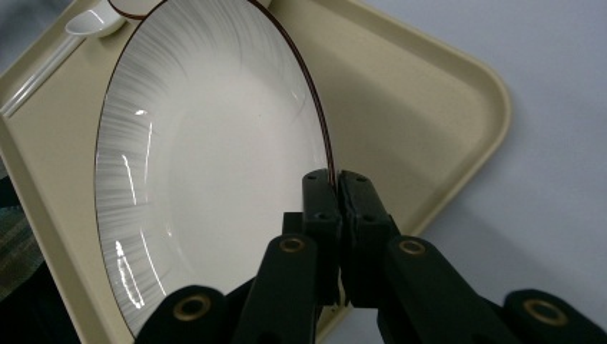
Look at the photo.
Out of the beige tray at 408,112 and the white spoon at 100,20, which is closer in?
The beige tray.
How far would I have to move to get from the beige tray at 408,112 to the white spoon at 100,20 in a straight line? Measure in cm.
Roughly 29.3 cm.
